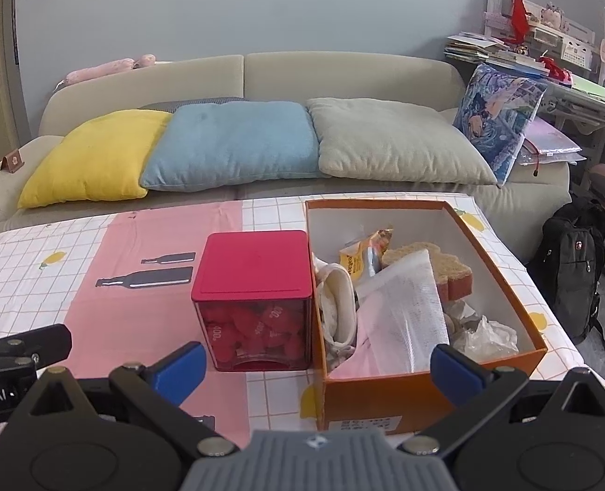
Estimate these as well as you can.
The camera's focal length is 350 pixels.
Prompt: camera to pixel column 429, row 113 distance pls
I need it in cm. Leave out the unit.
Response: 95.1

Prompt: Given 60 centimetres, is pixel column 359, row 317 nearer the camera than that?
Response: Yes.

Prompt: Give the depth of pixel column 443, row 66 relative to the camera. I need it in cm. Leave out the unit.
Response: 132.8

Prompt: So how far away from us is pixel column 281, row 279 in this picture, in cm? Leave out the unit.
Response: 34.0

